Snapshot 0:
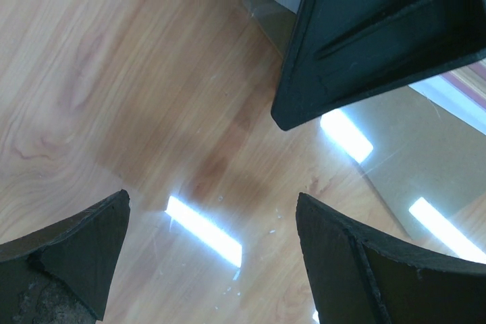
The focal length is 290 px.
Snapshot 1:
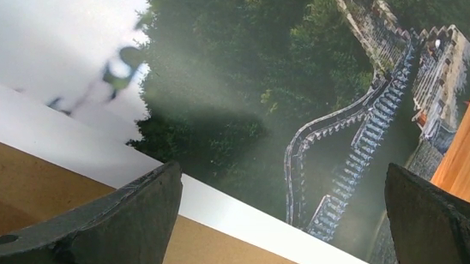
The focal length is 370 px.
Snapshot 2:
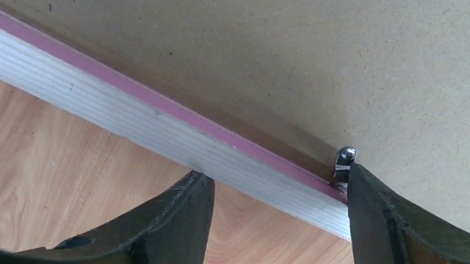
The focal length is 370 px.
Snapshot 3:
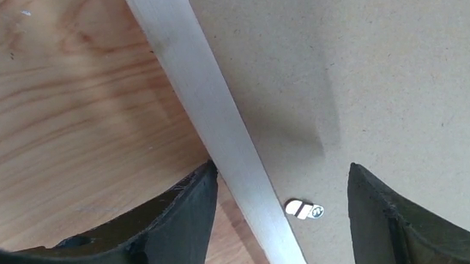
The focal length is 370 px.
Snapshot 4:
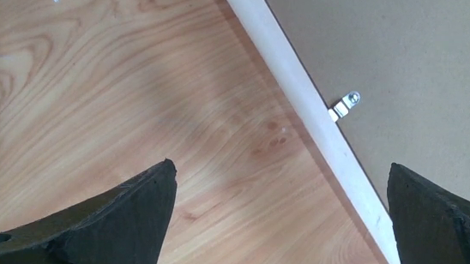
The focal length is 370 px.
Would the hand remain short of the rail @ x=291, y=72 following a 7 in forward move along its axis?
nope
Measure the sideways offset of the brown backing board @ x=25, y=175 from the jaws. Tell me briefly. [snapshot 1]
Maybe 3.3 in to the left.
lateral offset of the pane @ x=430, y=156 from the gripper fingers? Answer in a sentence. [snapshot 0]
That's 5.4 in to the right.
